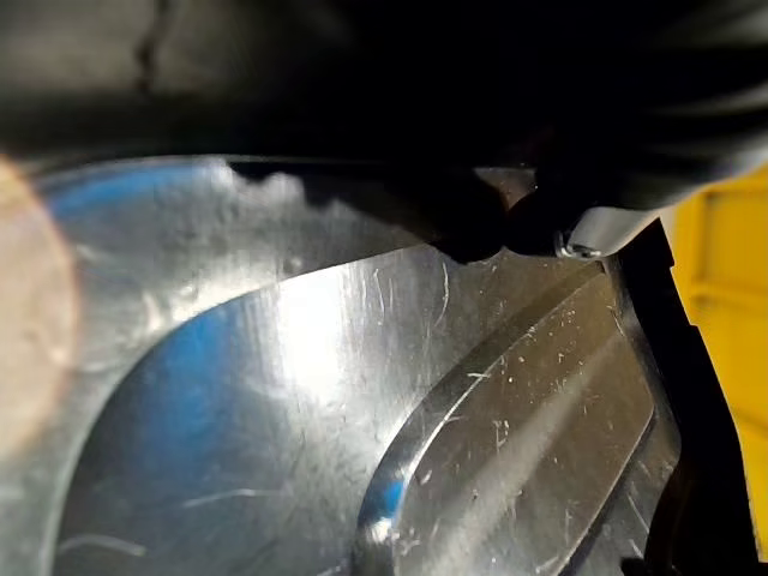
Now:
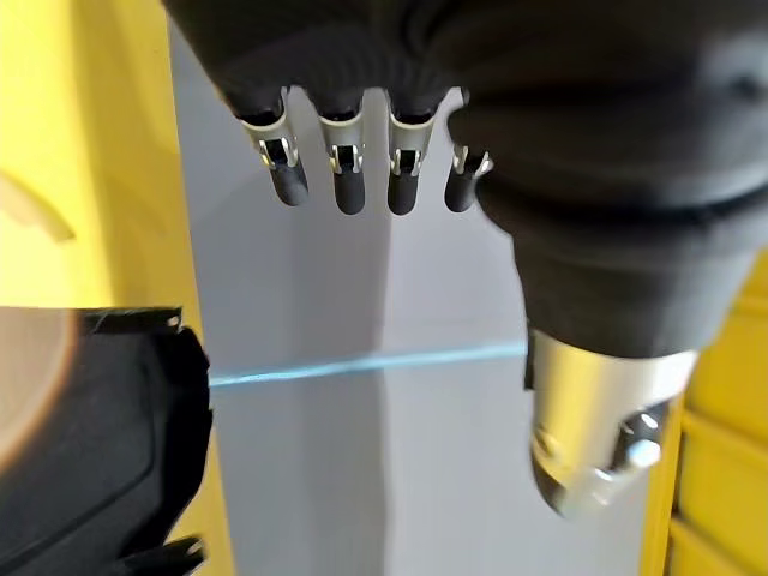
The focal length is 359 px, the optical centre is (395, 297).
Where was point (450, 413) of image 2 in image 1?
hidden
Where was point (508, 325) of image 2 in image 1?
hidden
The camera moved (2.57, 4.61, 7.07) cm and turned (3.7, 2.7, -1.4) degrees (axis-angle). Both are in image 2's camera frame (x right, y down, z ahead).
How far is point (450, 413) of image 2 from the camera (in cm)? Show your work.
Same point in image 1: hidden, so can't triangulate
Depth by eye ≈ 77.7 cm
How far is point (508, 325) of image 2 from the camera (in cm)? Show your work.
Same point in image 1: hidden, so can't triangulate
Depth by eye ≈ 79.5 cm
